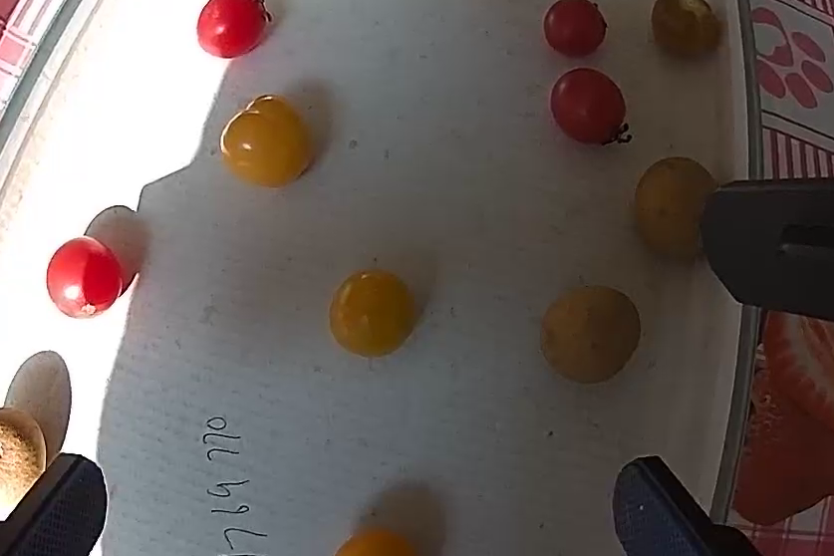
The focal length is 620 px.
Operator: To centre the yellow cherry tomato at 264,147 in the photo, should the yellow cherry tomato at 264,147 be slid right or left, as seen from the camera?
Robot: right
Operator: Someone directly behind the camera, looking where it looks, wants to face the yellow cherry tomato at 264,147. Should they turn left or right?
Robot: left
